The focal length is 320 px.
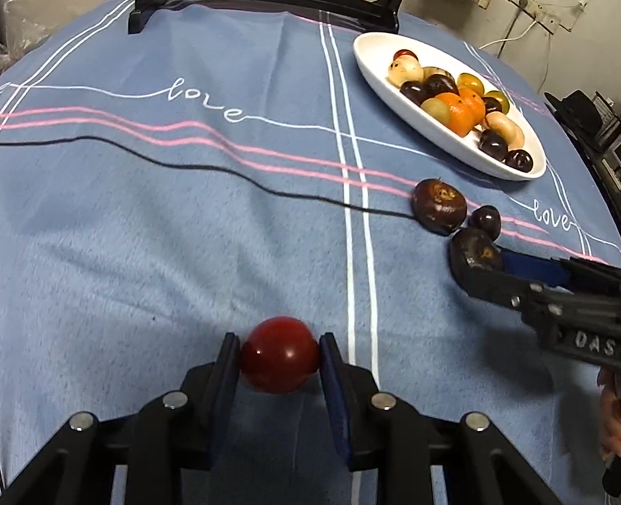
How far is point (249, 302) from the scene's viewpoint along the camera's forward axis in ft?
0.490

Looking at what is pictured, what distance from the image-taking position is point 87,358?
0.363 feet

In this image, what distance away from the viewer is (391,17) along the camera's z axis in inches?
13.61

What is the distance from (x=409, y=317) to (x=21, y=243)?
22.9 cm

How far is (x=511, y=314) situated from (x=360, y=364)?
133mm

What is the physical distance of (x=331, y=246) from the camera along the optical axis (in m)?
0.185

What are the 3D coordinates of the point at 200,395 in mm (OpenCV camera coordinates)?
(-31, 41, 80)

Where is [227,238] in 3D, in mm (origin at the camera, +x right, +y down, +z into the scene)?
(-44, -8, 165)

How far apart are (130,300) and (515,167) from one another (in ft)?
1.121

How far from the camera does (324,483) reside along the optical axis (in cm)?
11.5

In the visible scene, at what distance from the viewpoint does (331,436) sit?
0.128 metres

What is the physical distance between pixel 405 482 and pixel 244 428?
0.090 m

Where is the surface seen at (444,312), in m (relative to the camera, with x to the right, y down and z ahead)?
(0.085, 0.037, 0.185)

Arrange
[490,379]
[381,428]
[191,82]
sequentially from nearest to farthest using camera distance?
[381,428], [490,379], [191,82]

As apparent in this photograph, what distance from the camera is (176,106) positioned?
20.2cm

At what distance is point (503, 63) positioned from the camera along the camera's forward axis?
0.531 m

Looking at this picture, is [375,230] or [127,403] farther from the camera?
[375,230]

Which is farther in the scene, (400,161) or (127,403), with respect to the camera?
(400,161)

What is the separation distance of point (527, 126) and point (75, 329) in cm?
49.7

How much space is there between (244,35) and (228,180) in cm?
22.9

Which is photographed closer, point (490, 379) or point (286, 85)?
point (490, 379)

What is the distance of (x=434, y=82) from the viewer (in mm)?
268

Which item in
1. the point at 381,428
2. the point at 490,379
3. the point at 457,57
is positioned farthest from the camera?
the point at 457,57
